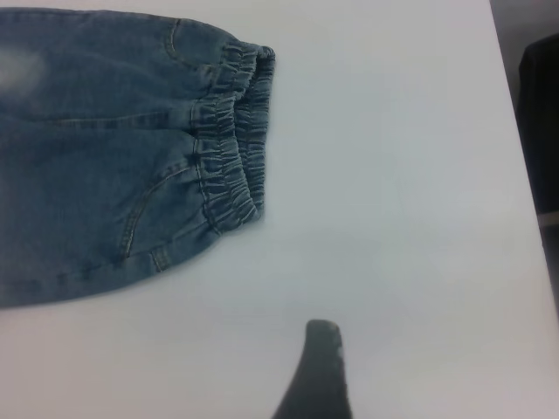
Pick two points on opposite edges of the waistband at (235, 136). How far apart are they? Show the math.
Actual size ≈ 7.1 cm
Opposite edges: (194, 133), (265, 139)
Size in the image = √((265 - 194)² + (139 - 133)²) = 71 px
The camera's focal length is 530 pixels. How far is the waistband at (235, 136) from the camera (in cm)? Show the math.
Distance from the camera = focal length × actual size / size in the image = 530 × 7.1 / 71 = 53.0 cm
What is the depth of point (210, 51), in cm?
59.1
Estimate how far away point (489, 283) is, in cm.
44.9
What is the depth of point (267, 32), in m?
0.636
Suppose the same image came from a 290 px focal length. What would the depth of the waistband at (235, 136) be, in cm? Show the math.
Distance from the camera = focal length × actual size / size in the image = 290 × 7.1 / 71 = 29.0 cm
